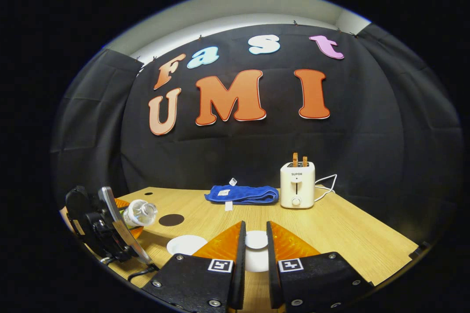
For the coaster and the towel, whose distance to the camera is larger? towel
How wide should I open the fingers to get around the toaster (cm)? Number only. 11.2
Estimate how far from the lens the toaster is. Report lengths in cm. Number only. 41.5
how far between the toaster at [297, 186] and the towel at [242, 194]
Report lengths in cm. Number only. 24.1
